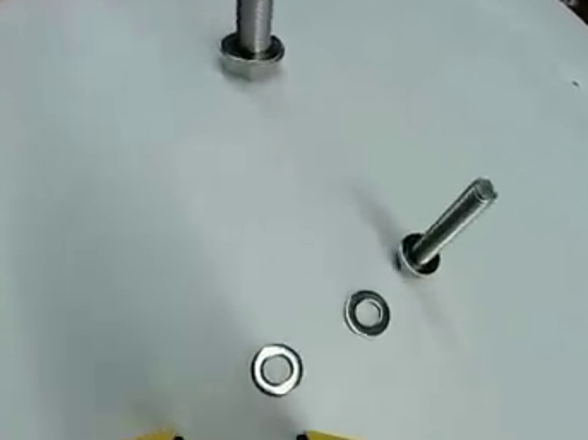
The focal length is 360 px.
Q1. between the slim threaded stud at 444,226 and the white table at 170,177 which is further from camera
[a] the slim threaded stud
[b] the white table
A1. [b]

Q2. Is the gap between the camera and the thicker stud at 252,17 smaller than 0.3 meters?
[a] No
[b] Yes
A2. [b]

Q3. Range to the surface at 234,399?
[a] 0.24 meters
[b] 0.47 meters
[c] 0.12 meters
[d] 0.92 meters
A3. [c]

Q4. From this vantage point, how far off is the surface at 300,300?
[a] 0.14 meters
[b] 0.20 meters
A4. [a]

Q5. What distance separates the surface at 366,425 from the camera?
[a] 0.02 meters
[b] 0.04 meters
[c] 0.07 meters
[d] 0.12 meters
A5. [d]

